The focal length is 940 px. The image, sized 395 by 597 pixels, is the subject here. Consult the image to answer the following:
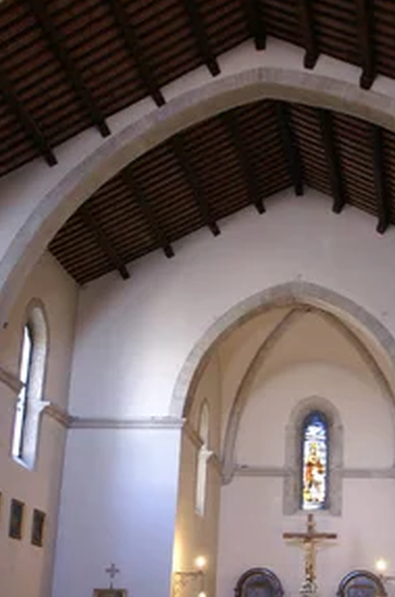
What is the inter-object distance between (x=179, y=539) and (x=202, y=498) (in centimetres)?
288

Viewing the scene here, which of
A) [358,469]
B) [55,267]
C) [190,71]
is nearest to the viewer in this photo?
[190,71]

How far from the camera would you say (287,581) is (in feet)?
75.6

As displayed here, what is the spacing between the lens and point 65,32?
45.6ft

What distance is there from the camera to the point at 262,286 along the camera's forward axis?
1993 cm

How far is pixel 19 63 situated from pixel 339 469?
14.1m

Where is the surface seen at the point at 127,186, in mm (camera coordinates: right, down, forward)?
(-1289, -2069, 18143)

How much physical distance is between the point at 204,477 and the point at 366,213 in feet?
24.3

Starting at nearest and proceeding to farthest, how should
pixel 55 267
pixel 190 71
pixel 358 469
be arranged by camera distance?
pixel 190 71 < pixel 55 267 < pixel 358 469

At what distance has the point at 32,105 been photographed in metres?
15.1

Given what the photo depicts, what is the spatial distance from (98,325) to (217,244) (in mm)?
3073

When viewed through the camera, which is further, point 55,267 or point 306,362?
point 306,362

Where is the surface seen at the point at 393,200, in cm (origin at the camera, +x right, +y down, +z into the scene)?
(388, -191, 1873)

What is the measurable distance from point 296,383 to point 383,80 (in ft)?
37.2

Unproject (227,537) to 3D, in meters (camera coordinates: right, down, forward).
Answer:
(0.76, 6.17, 23.85)

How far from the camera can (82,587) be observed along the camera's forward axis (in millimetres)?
18487

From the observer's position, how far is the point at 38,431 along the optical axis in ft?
59.7

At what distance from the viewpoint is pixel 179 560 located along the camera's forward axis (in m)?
19.1

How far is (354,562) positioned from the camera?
2307cm

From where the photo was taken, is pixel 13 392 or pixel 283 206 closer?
pixel 13 392

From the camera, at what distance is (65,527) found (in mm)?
19010

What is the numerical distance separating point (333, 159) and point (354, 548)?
10.2 meters

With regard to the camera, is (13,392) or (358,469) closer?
(13,392)
